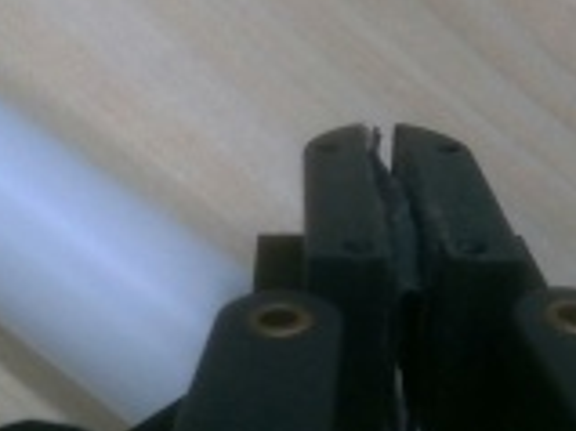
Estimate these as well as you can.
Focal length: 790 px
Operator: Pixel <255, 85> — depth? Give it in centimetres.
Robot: 14.0 cm.
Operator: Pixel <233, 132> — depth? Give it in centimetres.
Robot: 13.7 cm.
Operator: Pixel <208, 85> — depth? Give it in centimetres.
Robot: 13.9 cm.
